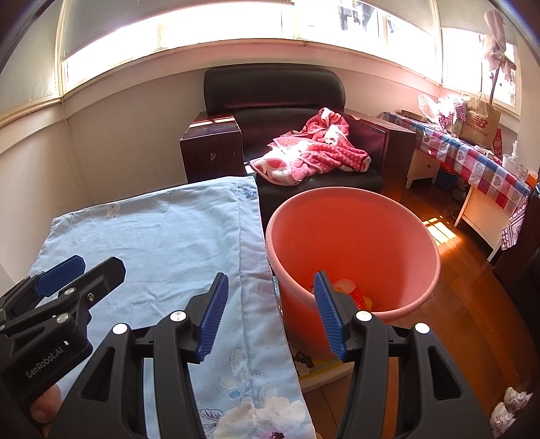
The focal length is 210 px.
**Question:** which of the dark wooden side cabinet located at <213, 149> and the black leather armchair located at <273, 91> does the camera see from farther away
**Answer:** The black leather armchair

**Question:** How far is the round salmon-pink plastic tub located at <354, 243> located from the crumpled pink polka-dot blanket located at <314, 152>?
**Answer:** 51.9 cm

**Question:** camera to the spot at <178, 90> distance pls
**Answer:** 93.9 cm

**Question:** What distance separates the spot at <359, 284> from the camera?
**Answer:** 36.2 cm

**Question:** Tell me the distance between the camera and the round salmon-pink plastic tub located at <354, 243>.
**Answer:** 33.7 cm

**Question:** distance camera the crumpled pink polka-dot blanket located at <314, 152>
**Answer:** 75.6 cm

